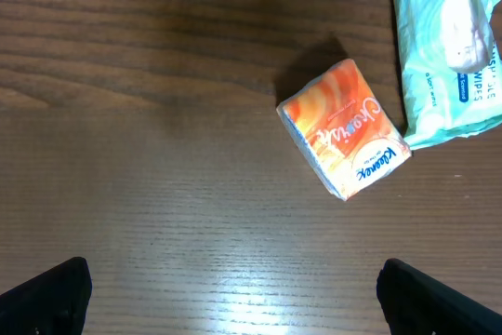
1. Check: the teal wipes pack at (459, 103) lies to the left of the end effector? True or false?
False
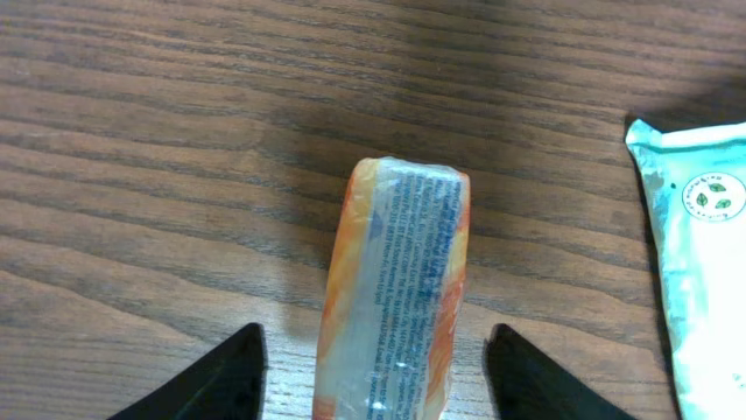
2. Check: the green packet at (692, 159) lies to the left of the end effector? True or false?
False
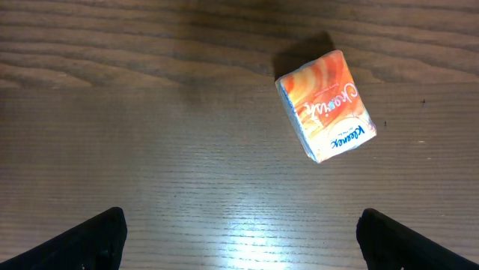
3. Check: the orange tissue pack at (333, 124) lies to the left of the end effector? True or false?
False
